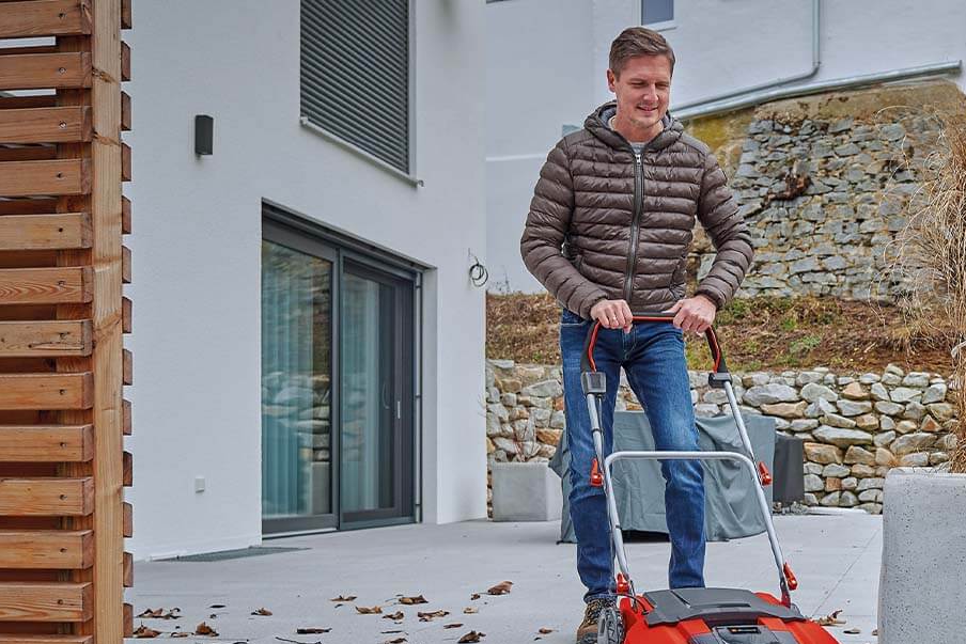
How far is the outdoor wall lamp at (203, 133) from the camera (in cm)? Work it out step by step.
Opposite edges: (203, 114), (203, 156)
Actual size ≈ 27.0 cm
Size in pixels = 156 - 114 = 42 px
Focal length ≈ 1290 px
Depth = focal length × actual size / size in pixels = 1290 × 27.0 / 42 = 829.3 cm
